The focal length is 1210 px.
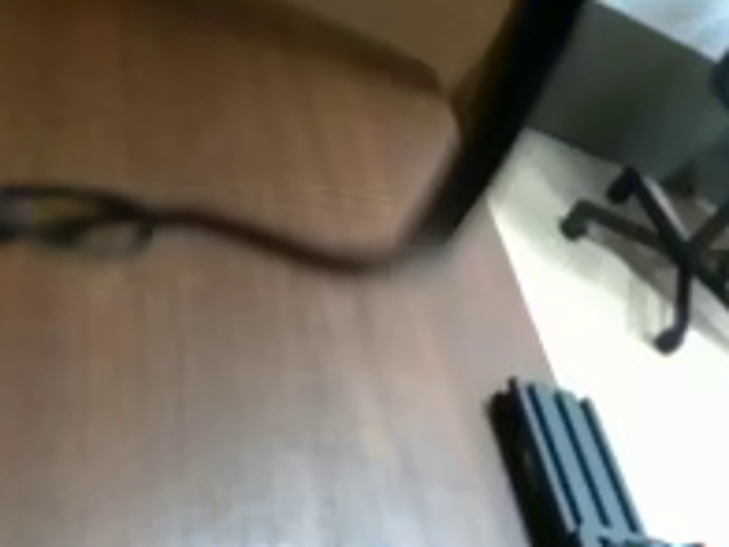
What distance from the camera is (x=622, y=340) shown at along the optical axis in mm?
2718

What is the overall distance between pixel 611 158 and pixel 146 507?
112.67 inches

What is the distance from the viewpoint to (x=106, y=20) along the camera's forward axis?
738mm

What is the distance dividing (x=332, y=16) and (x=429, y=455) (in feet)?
1.322

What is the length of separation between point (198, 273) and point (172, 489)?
5.47 inches

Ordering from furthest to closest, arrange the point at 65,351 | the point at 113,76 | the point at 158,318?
the point at 113,76
the point at 158,318
the point at 65,351

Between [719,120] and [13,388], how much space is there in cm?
288.4

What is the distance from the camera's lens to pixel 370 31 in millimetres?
916

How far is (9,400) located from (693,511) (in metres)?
2.077

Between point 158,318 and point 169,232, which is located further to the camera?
point 169,232

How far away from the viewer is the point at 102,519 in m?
0.487

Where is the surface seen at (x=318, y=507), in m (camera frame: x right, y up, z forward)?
(-0.021, -0.103, 0.556)

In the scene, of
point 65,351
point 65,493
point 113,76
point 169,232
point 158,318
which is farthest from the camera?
point 113,76

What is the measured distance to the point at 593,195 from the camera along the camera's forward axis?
3160 mm

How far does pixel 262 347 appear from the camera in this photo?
1.997ft

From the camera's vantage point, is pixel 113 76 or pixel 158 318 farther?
pixel 113 76

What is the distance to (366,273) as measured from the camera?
0.700 metres

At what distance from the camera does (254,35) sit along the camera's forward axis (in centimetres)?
83.0

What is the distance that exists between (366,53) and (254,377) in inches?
15.10

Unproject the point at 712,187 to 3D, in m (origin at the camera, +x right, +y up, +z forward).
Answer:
(0.954, 0.239, 3.292)

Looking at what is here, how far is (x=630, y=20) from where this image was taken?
2950mm

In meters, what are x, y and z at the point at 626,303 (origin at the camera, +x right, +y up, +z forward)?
(0.614, -0.064, 2.847)
